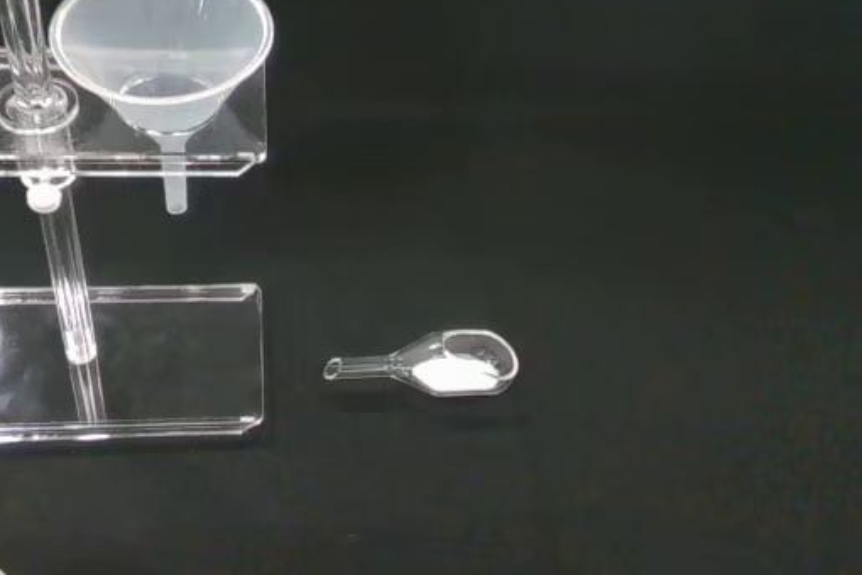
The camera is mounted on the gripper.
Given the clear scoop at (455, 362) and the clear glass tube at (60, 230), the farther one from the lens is the clear scoop.
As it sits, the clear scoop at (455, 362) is 2.1 centimeters tall.
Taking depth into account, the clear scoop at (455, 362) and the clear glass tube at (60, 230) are 22.7 centimeters apart.
